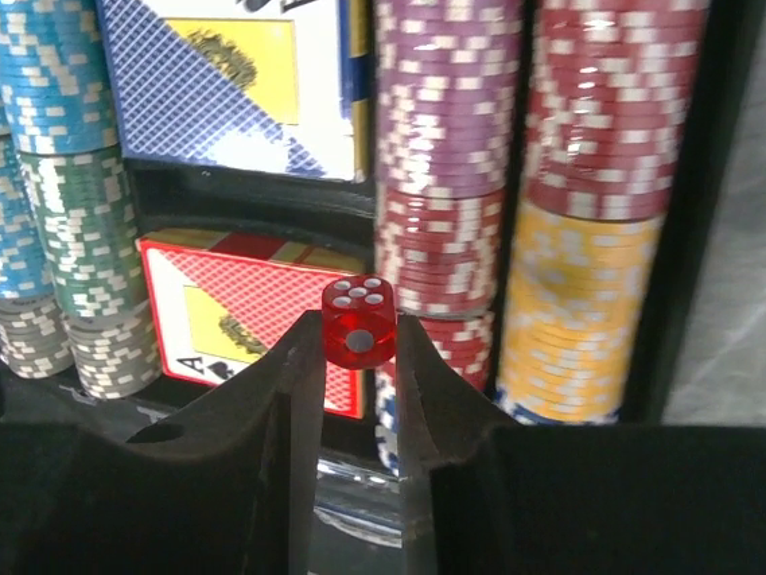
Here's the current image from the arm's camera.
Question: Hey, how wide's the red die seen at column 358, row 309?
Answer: 1.7 cm.

